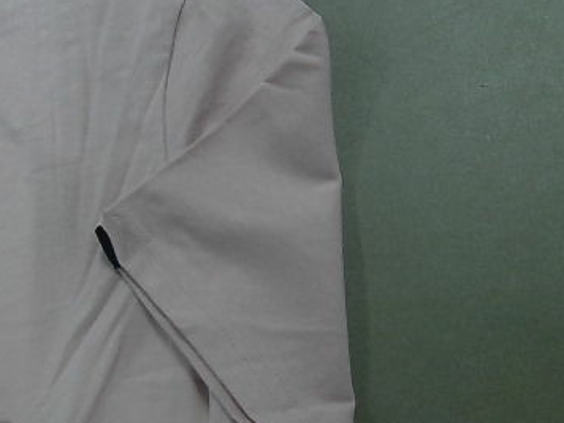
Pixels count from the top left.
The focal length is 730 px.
For this image, determine the depth of the surface at (x=184, y=320). Use centimetres. Number only.
Answer:
29.6
The surface at (x=197, y=230) closer than 20 centimeters to the lens? Yes or no?
Answer:
No.
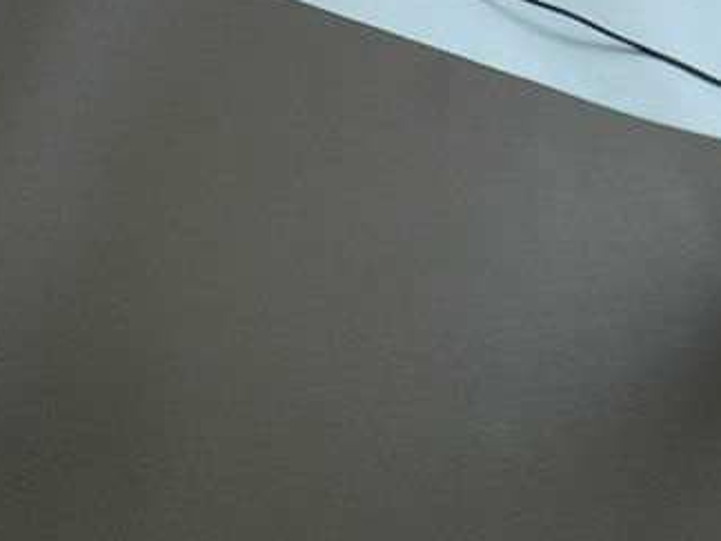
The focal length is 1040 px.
For this image, determine the depth of the surface at (x=559, y=381). Use centimetres. Number only.
Answer:
34.6
The surface at (x=277, y=105) closer than 57 centimeters to the lens? Yes or no?
Answer:
Yes.
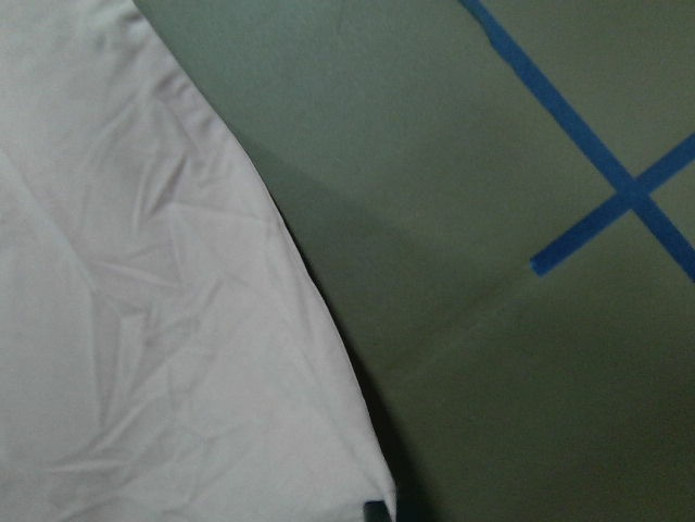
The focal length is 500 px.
For this image, determine the depth of the surface at (x=330, y=70). Use centimetres. Number only.
Answer:
27.0
The surface at (x=374, y=398) closer than 10 centimeters to the lens? Yes or no?
Answer:
No.
